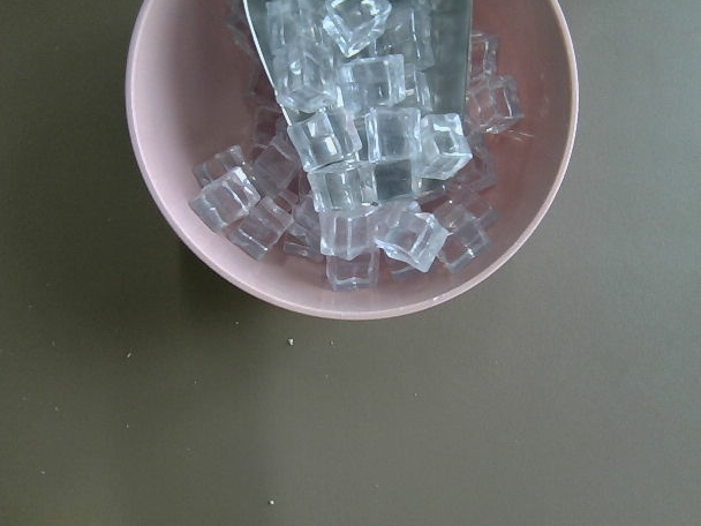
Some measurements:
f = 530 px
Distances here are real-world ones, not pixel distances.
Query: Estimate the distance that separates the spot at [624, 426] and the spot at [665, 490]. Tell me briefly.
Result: Around 5.1 centimetres, point to point.
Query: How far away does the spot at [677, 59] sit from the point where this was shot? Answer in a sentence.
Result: The spot at [677, 59] sits about 34.1 centimetres away.
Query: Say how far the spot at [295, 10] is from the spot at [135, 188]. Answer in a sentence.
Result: It comes to 15.5 centimetres.
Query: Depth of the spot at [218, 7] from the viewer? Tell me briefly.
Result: About 27.2 centimetres.
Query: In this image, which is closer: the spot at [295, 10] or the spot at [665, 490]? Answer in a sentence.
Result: That's the spot at [295, 10].
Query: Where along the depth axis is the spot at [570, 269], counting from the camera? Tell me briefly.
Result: Around 33.8 centimetres.
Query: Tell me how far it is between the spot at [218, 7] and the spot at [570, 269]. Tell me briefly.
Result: Close to 25.5 centimetres.
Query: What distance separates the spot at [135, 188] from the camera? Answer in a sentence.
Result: The camera is 32.7 centimetres from the spot at [135, 188].
